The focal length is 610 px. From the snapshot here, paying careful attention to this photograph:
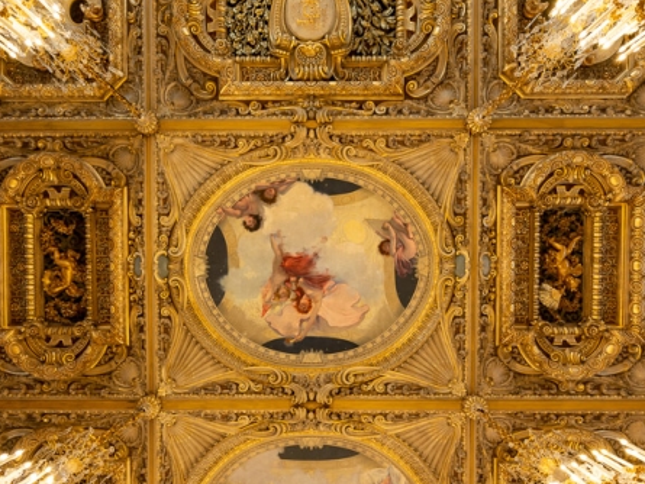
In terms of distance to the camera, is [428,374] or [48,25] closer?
[48,25]

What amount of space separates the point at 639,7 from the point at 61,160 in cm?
766

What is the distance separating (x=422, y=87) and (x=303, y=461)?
6.07 metres

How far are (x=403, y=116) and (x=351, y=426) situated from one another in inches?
190

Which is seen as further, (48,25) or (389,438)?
(389,438)

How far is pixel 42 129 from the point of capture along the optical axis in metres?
9.19

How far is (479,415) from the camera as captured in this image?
9.32 metres

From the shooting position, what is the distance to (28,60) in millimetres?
8747

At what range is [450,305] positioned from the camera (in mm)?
9444

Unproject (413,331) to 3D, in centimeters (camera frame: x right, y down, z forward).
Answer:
(142, 138, 940)

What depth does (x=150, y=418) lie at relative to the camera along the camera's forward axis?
9.34 meters

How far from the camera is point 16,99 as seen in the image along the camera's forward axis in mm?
9172

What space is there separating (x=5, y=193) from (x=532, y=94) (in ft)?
26.2

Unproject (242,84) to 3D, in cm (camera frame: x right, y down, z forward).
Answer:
(-118, -233, 906)

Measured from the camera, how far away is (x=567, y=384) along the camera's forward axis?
9.42 m

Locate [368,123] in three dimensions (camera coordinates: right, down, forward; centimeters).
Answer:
(70, -178, 921)

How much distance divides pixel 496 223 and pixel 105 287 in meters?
6.14

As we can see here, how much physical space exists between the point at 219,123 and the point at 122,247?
2.39 meters

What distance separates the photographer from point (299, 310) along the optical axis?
30.8 ft

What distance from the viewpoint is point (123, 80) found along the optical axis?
911 centimetres
